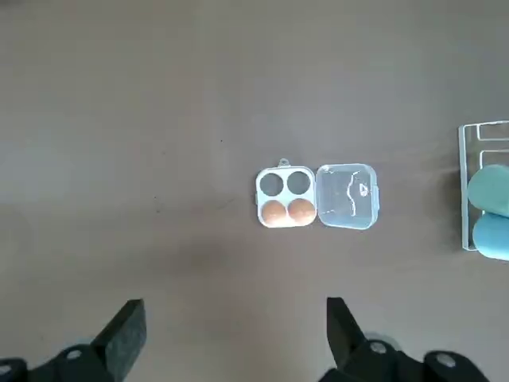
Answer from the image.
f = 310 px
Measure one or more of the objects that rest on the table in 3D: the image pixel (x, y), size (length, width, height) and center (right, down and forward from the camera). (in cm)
clear plastic egg box: [341, 195], [18.2, 11.1, 10.3], [9.5, 0.8, 51.3] cm

